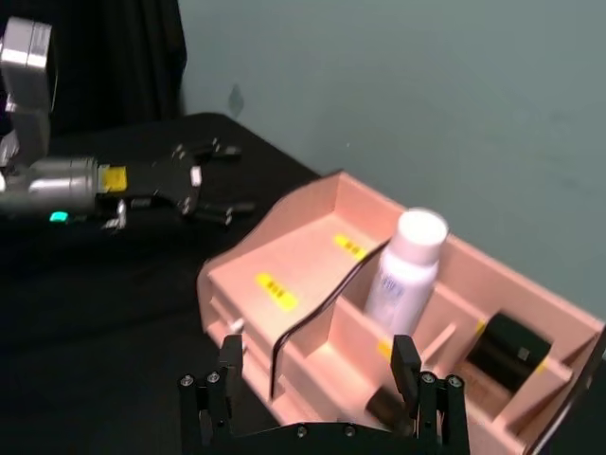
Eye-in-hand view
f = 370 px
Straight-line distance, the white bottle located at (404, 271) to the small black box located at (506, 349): 8.0 cm.
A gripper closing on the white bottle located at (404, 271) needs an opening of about 4.1 cm.
